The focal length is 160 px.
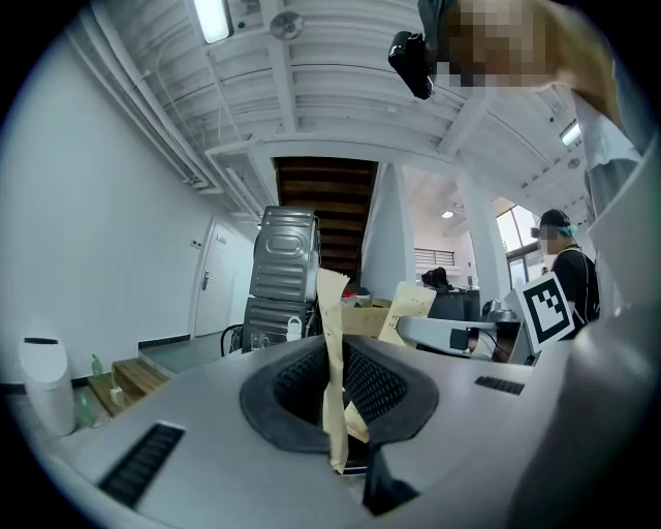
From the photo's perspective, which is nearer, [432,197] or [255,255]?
[255,255]

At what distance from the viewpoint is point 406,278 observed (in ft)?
4.022

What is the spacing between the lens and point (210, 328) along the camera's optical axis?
231.5 cm

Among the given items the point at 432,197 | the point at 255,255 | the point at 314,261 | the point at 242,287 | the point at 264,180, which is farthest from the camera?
the point at 242,287

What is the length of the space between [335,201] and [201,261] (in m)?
2.349

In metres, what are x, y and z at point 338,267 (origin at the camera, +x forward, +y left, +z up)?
(2.923, -0.118, -0.128)

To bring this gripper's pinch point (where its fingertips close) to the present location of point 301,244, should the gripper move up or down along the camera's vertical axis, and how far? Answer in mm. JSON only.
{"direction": "up", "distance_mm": 190}

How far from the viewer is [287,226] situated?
4.396 ft

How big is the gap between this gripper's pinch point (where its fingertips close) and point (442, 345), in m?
0.111

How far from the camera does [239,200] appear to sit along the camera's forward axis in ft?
7.745

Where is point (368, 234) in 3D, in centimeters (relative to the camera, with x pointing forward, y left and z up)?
(251.8, -59.8, 43.5)

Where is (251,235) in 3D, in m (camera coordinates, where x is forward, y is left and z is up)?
(3.715, 2.067, 0.649)

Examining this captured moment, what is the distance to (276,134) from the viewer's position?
126.3cm

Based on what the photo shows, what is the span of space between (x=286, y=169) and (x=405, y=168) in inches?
57.89

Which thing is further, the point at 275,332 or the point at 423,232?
the point at 423,232

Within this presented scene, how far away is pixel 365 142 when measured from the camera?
4.355 ft

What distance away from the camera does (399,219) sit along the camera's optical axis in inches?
56.36

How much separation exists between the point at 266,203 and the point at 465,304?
3.304 m

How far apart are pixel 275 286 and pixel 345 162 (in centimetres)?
168.1

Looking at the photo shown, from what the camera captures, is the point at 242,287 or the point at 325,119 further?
the point at 242,287

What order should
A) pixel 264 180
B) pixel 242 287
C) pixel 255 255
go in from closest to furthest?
pixel 255 255
pixel 264 180
pixel 242 287

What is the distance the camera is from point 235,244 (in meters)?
3.097

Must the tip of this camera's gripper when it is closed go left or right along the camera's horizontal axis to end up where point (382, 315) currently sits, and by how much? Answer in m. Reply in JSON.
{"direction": "right", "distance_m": 0.313}

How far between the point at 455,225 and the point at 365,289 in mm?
2994

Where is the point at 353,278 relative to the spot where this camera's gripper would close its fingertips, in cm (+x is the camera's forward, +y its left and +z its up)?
(298.8, -42.9, -31.3)

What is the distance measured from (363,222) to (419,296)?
222.4cm

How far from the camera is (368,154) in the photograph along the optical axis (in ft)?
4.813
